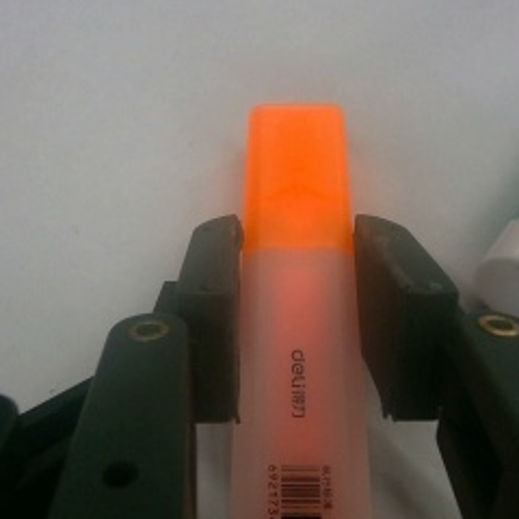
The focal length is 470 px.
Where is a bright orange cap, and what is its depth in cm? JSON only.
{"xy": [297, 189], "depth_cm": 9.6}
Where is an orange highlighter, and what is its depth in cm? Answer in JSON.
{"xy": [293, 241], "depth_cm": 9.2}
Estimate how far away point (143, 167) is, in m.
0.126
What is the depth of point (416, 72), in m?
0.139
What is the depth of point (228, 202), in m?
0.121
